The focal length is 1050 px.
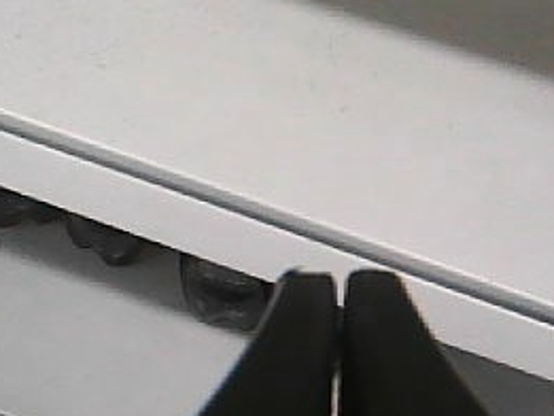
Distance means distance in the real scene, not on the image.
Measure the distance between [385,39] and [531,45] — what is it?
0.256 ft

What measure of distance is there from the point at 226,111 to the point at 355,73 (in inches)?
2.77

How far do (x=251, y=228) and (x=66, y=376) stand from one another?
31.1cm

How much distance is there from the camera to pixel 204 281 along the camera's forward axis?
0.73 m

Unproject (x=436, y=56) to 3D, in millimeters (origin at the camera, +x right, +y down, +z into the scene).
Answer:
(81, -77, 527)

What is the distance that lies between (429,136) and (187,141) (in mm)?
113

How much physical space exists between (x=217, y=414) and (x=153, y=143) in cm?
39.0

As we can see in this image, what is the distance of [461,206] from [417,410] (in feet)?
1.25

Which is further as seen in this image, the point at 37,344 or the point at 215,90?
the point at 37,344

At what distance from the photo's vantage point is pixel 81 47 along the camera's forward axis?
509mm

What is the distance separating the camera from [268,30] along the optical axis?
0.53 meters

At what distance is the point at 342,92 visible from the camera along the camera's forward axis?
503mm

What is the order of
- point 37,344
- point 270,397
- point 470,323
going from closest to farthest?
1. point 270,397
2. point 470,323
3. point 37,344

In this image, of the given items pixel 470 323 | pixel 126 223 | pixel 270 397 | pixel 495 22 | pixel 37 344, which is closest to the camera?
pixel 270 397

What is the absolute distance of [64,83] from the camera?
0.49 metres

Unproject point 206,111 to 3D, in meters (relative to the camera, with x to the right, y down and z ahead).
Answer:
(-0.032, -0.045, 0.488)

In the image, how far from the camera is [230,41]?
0.52 meters

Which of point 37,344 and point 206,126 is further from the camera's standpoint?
point 37,344

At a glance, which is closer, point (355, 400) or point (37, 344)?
point (355, 400)

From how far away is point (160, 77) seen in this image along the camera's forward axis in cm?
50.1

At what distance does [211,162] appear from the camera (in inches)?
18.42

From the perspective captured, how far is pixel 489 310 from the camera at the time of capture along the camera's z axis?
1.422ft

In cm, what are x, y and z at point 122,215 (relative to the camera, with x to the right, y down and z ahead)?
(-6.9, 0.3, 48.0)
